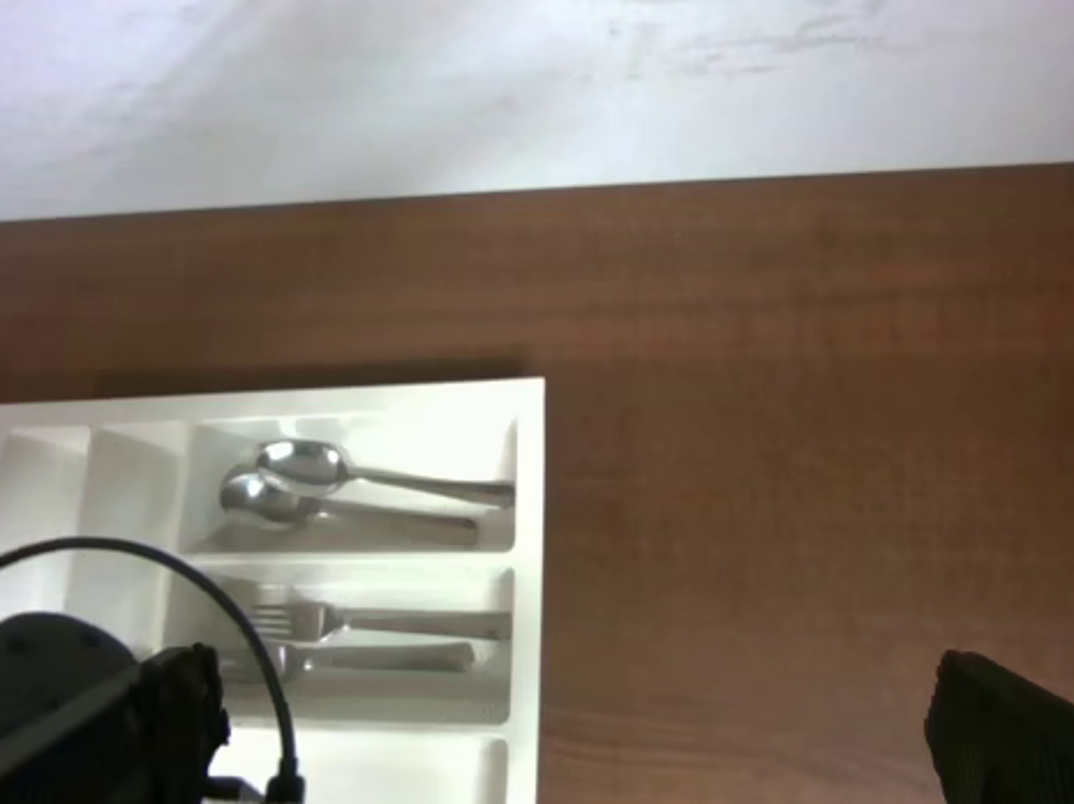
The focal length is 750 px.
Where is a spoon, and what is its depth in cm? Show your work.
Pixel: (262, 504)
Opposite edges: (220, 489), (465, 547)
Span in pixels = sqrt((465 - 220)^2 + (547 - 489)^2) = 252 px
Actual span ≈ 18.4 cm
Distance from the camera = focal length * actual span / span in pixels = 750 * 18.4 / 252 = 54.8 cm
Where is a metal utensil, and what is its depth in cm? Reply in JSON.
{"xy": [299, 622], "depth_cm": 52.1}
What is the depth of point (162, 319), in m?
0.634
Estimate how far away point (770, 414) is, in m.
0.518
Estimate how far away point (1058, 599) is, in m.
0.452
